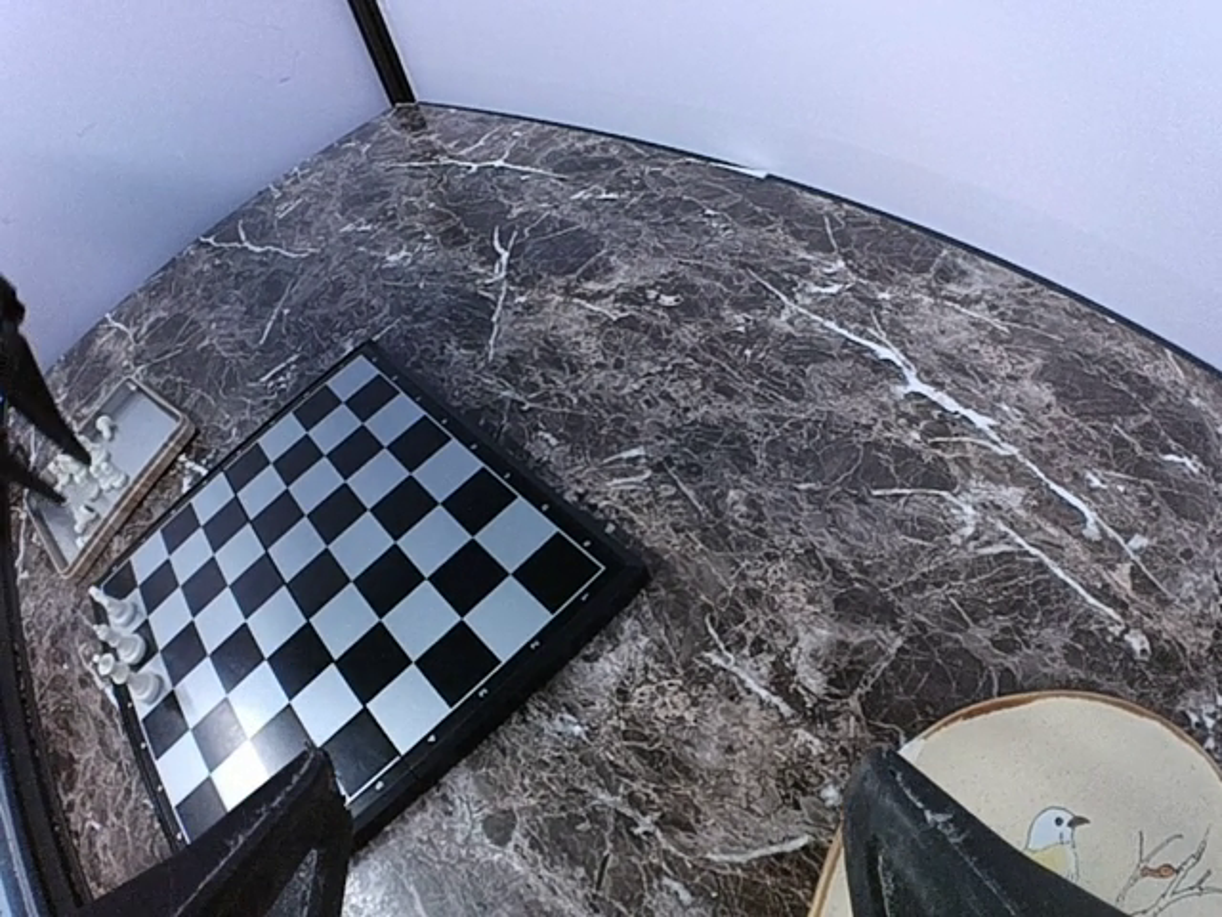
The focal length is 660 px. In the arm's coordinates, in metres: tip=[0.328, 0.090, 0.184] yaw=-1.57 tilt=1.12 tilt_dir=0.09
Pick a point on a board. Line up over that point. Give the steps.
Board: at (367, 587)
Where the gripper would land: (680, 854)
Offset right in the picture ≈ -0.152 m
Offset up in the picture ≈ 0.130 m
Picture right, in the arm's axes = (cos(yaw), sin(yaw)) = (cos(-1.57), sin(-1.57)) = (0.001, -1.000)
Picture up, in the arm's axes = (-sin(yaw), cos(yaw)) = (1.000, 0.001)
Move = offset right * picture right + offset up * picture up = -0.152 * (0.001, -1.000) + 0.130 * (1.000, 0.001) = (0.130, 0.152) m
Target = tip + move = (0.328, 0.090) + (0.130, 0.152) = (0.458, 0.242) m
Length of the move = sqrt(0.130^2 + 0.152^2) = 0.200 m
Lined up to begin with (within 0.02 m)? 0.200 >= 0.02, so no
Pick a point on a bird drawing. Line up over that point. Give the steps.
Bird drawing: at (1051, 835)
Where the gripper would land: (680, 854)
Offset right in the picture ≈ 0.151 m
Offset up in the picture ≈ -0.019 m (measured parallel to the ground, though from here the point appears above the landing spot)
Picture right, in the arm's axes = (cos(yaw), sin(yaw)) = (cos(-1.57), sin(-1.57)) = (0.001, -1.000)
Picture up, in the arm's axes = (-sin(yaw), cos(yaw)) = (1.000, 0.001)
Move = offset right * picture right + offset up * picture up = 0.151 * (0.001, -1.000) + (-0.019) * (1.000, 0.001) = (-0.019, -0.151) m
Target = tip + move = (0.328, 0.090) + (-0.019, -0.151) = (0.309, -0.061) m
Length of the move = sqrt((-0.019)^2 + (-0.151)^2) = 0.152 m
Lined up to begin with (within 0.02 m)? 0.152 >= 0.02, so no
